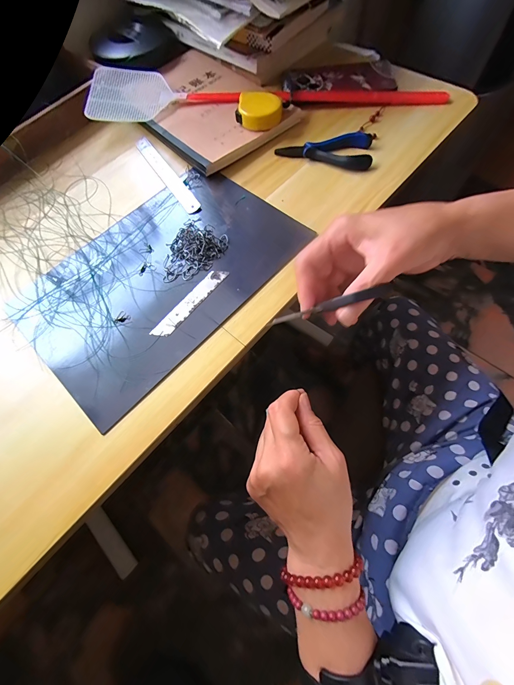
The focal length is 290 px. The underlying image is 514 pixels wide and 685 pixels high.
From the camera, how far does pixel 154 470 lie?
3.208 ft

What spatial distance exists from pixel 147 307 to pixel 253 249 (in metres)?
0.134

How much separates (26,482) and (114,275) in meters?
0.214

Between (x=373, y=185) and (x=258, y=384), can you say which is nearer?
(x=373, y=185)

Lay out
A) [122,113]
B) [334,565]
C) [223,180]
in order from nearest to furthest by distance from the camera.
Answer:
[334,565] < [223,180] < [122,113]

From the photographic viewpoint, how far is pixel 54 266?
0.336 meters

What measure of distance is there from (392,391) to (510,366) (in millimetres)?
861

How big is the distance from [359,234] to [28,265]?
370 millimetres

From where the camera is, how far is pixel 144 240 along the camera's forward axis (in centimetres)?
34.3

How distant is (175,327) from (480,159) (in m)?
1.400

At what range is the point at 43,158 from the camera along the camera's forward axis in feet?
1.326

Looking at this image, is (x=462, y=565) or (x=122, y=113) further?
(x=122, y=113)

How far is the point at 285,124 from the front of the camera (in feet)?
1.299

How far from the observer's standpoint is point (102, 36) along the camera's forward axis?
45.5 cm

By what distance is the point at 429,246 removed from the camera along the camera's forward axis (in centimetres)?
22.4

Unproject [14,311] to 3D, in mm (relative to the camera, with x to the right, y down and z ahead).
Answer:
(-266, -33, 314)

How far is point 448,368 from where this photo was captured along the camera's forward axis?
520 mm

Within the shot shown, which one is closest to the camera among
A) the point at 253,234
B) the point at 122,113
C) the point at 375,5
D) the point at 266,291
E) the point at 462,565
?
the point at 462,565

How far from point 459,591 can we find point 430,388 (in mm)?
388

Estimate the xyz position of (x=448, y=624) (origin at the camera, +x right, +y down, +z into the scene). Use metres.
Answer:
(0.120, 0.177, 0.180)

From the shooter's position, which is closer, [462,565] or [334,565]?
[462,565]

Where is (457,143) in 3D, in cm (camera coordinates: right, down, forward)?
(73.0, -72.3, 104.1)

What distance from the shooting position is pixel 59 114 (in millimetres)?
399
